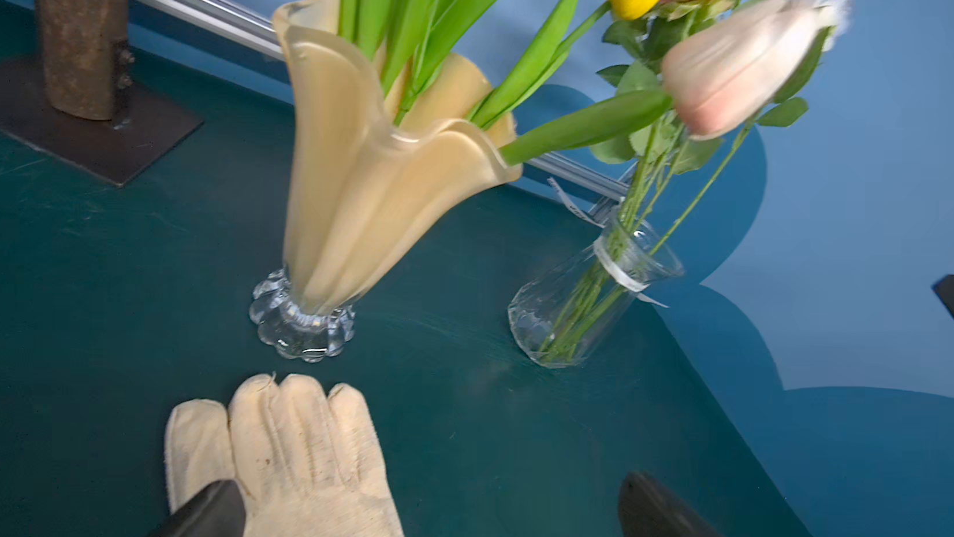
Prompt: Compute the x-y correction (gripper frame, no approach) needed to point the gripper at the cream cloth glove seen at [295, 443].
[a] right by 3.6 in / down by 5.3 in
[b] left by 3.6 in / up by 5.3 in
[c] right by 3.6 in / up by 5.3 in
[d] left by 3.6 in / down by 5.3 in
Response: d

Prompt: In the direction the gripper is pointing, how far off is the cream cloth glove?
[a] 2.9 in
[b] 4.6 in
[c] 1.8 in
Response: b

